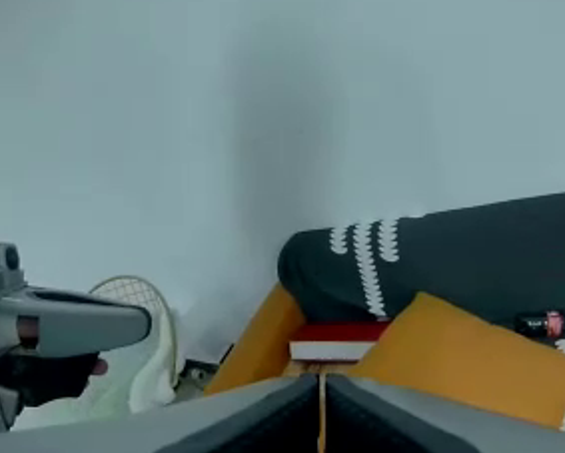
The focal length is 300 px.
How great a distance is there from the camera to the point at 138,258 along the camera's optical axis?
1.230 metres

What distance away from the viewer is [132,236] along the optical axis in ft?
3.843

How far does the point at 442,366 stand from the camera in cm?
46.7

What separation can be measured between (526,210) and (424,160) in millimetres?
262

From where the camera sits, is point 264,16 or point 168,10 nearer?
point 264,16

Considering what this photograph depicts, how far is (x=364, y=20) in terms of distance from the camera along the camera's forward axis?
0.549 meters

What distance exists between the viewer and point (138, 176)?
102.7 cm

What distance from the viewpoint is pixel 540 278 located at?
540 mm

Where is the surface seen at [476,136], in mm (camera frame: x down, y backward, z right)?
(-197, -558, 414)

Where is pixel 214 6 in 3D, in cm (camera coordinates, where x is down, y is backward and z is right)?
(-54.2, -65.2, -18.0)

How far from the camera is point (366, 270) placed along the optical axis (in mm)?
750

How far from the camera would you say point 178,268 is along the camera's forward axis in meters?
1.166

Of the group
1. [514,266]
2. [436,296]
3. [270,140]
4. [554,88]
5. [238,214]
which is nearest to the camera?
[554,88]

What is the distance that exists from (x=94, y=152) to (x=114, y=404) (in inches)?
34.36

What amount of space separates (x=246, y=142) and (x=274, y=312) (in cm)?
46.5

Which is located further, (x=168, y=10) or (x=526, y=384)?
(x=168, y=10)

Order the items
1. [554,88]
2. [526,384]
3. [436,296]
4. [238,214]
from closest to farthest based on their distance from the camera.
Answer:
[526,384] < [554,88] < [436,296] < [238,214]

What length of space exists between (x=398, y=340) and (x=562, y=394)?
1.044 ft

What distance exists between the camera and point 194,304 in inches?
48.65

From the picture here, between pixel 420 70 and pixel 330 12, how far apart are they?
0.232 m

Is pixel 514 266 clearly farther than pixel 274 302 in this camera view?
No

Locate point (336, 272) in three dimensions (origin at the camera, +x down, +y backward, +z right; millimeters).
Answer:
(124, -791, 143)

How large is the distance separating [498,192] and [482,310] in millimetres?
289
